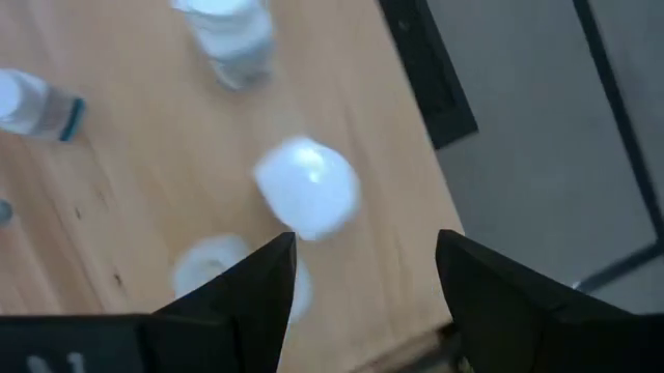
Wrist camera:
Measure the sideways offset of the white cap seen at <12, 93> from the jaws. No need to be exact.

left: 255 mm

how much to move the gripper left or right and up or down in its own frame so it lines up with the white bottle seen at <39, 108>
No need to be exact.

left: 251 mm, up: 23 mm

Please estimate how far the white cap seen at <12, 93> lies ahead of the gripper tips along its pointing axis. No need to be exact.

163 mm

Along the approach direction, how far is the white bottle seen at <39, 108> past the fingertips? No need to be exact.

179 mm

